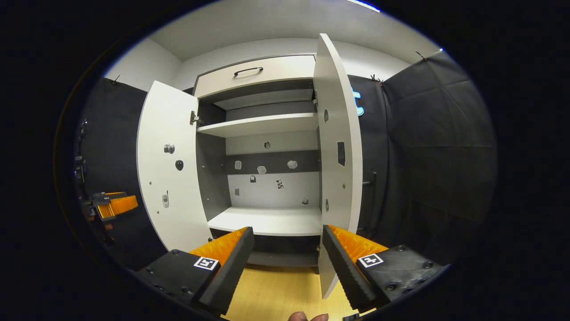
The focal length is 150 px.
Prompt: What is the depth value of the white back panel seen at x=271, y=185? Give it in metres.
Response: 0.703 meters.

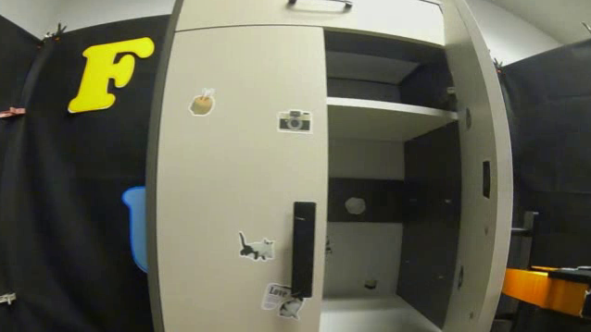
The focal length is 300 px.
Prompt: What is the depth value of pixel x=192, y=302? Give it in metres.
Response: 0.391 meters.

